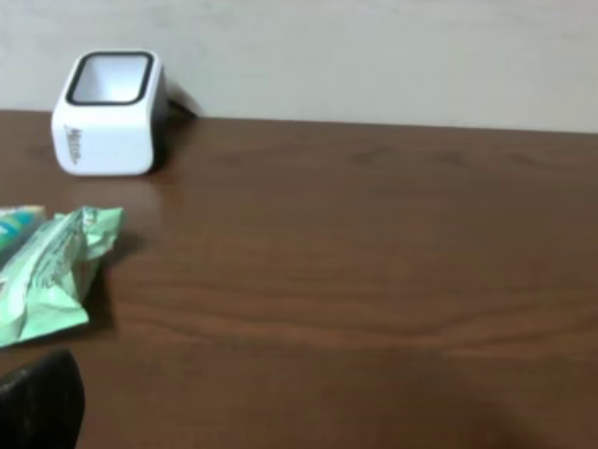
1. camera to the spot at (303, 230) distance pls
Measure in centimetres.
About 42.5 centimetres.
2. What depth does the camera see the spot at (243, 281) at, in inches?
About 14.8 inches.
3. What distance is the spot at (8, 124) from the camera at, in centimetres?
About 61.3 centimetres.
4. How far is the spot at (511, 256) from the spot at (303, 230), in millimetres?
About 162 millimetres.
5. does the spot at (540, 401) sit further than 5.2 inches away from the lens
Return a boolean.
True
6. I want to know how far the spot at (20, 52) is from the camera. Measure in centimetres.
About 61.0 centimetres.
